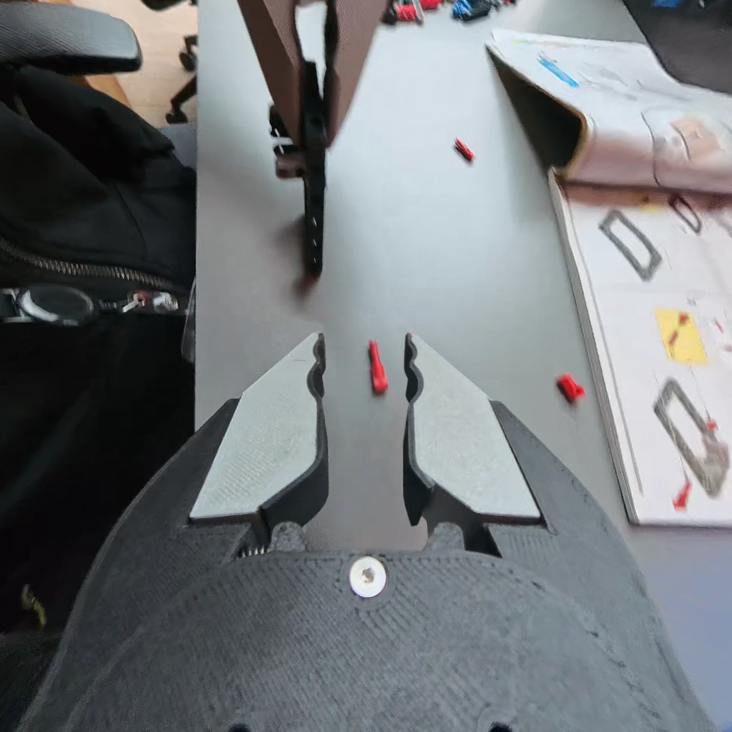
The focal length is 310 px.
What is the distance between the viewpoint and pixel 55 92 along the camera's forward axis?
0.646ft

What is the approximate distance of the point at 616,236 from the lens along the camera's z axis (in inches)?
9.37

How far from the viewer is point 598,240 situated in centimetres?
23.4

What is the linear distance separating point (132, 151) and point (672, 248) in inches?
16.67

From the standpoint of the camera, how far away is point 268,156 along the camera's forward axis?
0.778ft

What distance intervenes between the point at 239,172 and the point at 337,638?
276mm

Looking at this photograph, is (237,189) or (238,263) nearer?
(238,263)

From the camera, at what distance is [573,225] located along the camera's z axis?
23.8cm

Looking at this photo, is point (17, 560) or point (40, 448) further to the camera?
point (17, 560)

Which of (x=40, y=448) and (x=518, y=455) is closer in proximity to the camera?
(x=518, y=455)

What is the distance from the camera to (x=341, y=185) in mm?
235

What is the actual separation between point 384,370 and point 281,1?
0.160 m

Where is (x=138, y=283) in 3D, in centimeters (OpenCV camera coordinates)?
(-14.5, -5.3, 19.7)

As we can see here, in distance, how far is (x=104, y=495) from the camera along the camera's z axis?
221mm

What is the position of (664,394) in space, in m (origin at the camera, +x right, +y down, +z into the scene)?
(0.189, 0.018, 0.195)

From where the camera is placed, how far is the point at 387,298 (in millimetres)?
205

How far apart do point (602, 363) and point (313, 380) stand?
7.63 inches

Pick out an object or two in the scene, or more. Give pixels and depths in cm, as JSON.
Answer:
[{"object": "small red plastic pin", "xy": [377, 368], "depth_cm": 18.0}]
